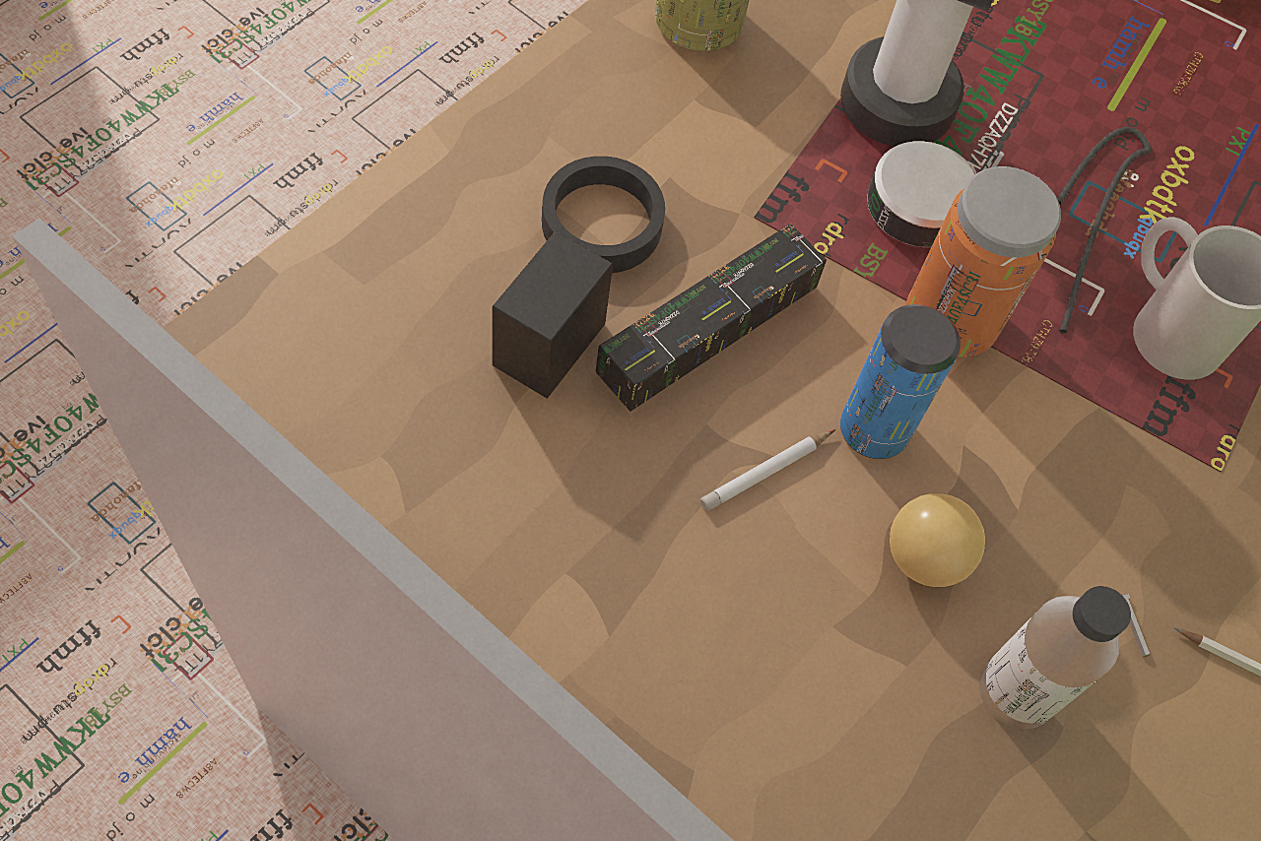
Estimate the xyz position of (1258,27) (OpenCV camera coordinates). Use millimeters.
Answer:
(567, -355, 1268)

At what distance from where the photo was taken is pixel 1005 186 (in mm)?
967

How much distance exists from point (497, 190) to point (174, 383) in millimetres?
369

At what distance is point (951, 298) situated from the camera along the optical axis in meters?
1.012

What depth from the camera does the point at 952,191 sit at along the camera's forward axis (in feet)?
3.625

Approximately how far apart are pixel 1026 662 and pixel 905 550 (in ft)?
0.376

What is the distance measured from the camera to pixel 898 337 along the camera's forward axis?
0.920 meters

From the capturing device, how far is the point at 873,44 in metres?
1.171

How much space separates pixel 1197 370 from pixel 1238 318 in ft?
0.245

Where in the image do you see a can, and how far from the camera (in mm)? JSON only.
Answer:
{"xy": [899, 380], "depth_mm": 928}

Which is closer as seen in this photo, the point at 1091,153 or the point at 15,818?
the point at 1091,153

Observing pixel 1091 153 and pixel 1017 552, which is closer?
pixel 1017 552

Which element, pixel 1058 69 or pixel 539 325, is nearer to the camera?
pixel 539 325

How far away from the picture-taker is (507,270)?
1.079m

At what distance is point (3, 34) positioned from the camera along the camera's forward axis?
7.185 ft

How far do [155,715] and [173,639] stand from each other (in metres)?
0.097

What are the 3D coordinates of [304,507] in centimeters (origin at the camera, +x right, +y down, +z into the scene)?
(-18.6, 5.0, 80.3)

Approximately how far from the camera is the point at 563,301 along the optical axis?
0.972 meters
